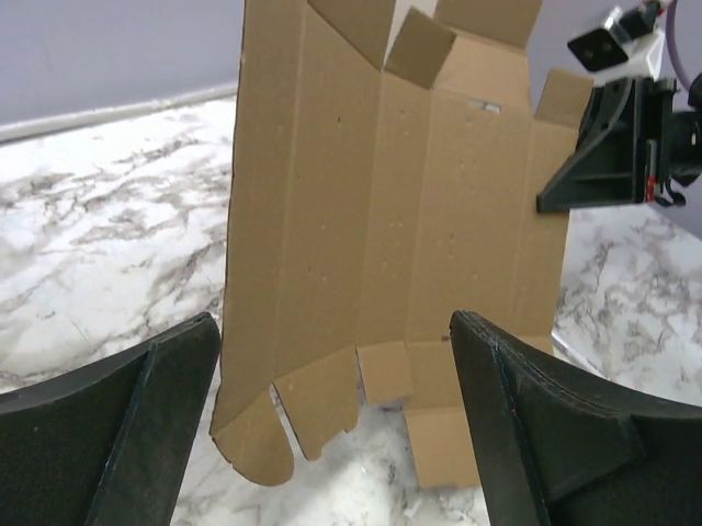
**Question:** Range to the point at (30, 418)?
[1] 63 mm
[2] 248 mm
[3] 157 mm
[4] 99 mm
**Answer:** 1

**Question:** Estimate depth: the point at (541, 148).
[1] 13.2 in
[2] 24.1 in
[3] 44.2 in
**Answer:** 1

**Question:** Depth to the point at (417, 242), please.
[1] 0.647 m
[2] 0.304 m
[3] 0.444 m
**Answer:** 2

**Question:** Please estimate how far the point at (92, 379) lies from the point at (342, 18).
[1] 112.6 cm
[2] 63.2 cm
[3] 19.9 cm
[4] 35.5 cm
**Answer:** 3

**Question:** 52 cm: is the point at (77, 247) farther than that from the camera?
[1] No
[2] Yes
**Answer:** 1

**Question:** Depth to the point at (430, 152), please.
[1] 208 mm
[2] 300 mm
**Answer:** 2

